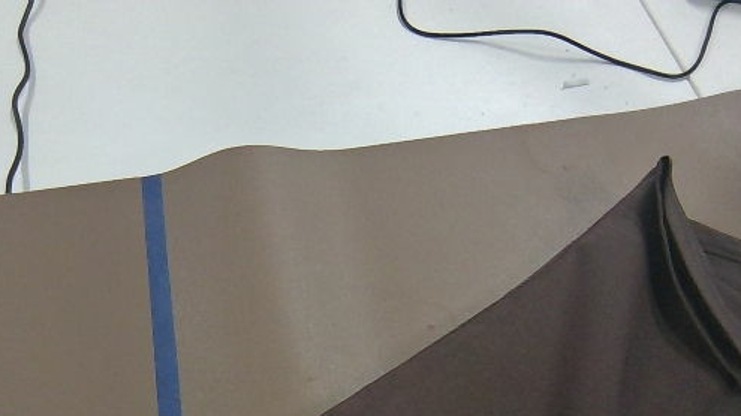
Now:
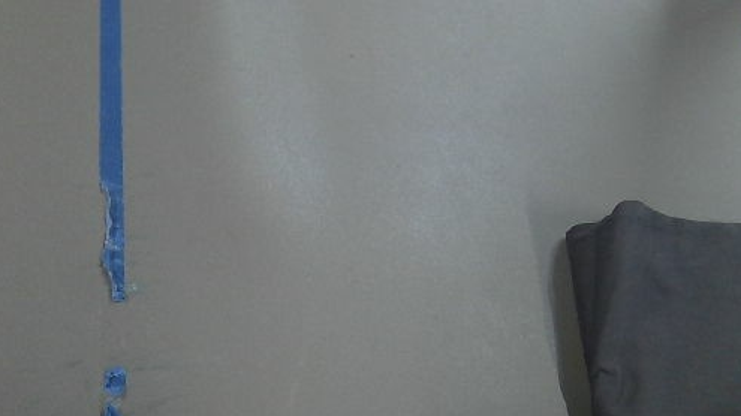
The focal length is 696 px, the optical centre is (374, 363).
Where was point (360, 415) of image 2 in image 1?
out of view
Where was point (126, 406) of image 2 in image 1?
out of view
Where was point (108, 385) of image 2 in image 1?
out of view
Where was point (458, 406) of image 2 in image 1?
out of view
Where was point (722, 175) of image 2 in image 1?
out of view
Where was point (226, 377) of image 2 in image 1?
out of view
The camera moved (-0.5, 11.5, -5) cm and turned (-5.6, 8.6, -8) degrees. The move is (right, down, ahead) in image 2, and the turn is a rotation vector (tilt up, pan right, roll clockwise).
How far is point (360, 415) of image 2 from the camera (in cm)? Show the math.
Same point in image 1: out of view, so can't triangulate
Depth ≈ 29.8 cm
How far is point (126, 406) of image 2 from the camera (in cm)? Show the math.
Same point in image 1: out of view, so can't triangulate
Depth ≈ 27.7 cm
